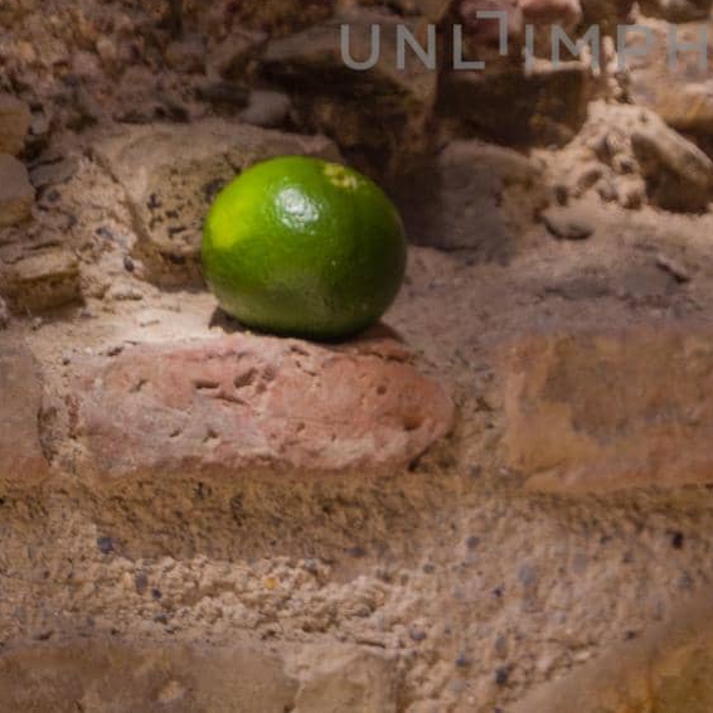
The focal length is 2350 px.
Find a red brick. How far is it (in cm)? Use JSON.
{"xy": [258, 411], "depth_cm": 73.9}
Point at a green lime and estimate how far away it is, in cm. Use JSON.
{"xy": [304, 248], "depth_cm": 73.4}
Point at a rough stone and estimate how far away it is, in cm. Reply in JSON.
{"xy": [687, 407], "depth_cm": 77.3}
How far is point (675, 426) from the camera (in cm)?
77.2
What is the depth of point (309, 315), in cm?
74.5
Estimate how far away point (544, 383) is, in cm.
76.8
